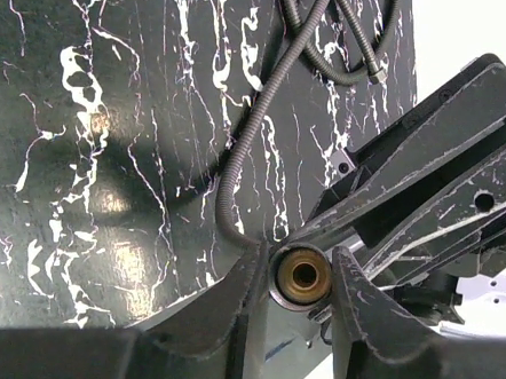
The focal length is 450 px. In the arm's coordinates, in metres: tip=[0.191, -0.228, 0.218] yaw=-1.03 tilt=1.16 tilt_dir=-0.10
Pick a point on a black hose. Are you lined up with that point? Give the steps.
Black hose: pixel (300, 46)
Spot straight below the gripper: (25, 213)
Error right in the image ~ 0.257 m
Error up in the image ~ 0.160 m
Image right, in the arm's axes = (cos(yaw), sin(yaw)) = (cos(-1.03), sin(-1.03)) = (0.515, -0.857)
Image up, in the arm's axes = (-sin(yaw), cos(yaw)) = (0.857, 0.515)
Move = error right * image right + error up * image up = 0.257 * (0.515, -0.857) + 0.160 * (0.857, 0.515) = (0.269, -0.138) m
Target = tip + move = (0.191, -0.228) + (0.269, -0.138) = (0.460, -0.366) m
Length of the move = sqrt(0.269**2 + (-0.138)**2) = 0.302 m
Lined up (within 0.02 m)? 0.302 >= 0.02, so no
